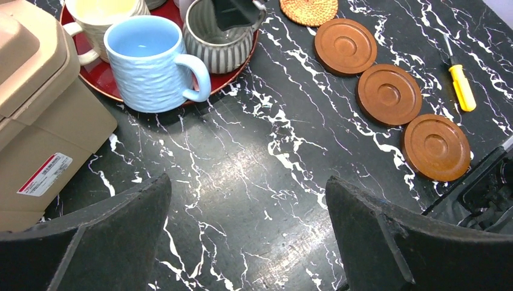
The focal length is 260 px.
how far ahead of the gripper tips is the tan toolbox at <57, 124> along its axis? Approximately 10.5cm.
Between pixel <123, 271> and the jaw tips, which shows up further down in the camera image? In the camera image, pixel <123, 271> appears further down.
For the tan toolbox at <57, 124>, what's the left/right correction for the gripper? Roughly 19.6cm left for the tan toolbox at <57, 124>.
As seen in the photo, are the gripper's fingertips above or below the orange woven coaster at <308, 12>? The gripper's fingertips appear below the orange woven coaster at <308, 12> in the photo.
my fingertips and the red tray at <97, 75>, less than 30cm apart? no
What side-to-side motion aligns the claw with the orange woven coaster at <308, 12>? From here, 10.3cm right.
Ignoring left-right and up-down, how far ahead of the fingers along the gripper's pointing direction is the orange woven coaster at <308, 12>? Around 39.7cm to go.
